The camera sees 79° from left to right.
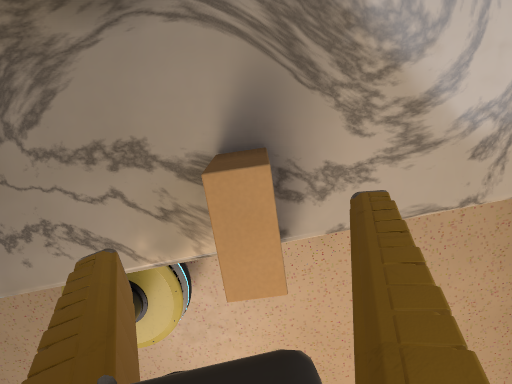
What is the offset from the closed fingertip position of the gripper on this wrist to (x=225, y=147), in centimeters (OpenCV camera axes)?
(-2.6, -7.9, 19.3)

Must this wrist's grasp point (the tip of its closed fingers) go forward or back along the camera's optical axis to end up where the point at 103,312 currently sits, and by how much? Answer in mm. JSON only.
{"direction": "back", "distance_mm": 61}

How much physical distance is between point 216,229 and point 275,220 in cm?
5.4

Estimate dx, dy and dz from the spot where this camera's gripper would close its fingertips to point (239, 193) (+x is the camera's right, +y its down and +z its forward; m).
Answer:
(-0.005, -0.026, 0.105)

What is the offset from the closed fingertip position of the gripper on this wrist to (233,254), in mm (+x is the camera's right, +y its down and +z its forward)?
(-12, 30, 121)

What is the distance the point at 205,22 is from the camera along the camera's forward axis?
324mm

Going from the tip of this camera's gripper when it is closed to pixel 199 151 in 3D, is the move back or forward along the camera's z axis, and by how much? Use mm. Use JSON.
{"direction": "forward", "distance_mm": 194}

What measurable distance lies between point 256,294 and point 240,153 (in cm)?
14.7

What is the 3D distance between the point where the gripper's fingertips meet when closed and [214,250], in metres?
0.238

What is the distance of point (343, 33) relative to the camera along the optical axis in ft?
1.071

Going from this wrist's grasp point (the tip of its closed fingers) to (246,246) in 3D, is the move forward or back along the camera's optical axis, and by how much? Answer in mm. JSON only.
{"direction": "forward", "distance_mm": 119}

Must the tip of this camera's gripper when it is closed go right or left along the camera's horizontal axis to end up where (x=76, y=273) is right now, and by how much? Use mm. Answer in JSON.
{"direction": "left", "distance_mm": 69}

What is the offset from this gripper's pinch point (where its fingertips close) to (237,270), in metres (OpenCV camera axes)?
(-0.008, 0.046, 0.126)

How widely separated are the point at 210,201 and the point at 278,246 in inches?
2.92

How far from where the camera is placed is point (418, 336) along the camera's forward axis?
6.8cm

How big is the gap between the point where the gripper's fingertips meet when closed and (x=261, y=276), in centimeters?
13.8

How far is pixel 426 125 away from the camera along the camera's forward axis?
353mm

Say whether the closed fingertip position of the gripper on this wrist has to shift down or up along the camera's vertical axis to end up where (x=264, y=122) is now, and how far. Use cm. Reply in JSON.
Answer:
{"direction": "up", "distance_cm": 10.6}

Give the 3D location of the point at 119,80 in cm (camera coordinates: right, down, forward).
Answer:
(-14.8, -12.1, 33.9)

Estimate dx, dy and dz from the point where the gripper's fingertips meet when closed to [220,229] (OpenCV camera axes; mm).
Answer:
(-23, 6, 114)
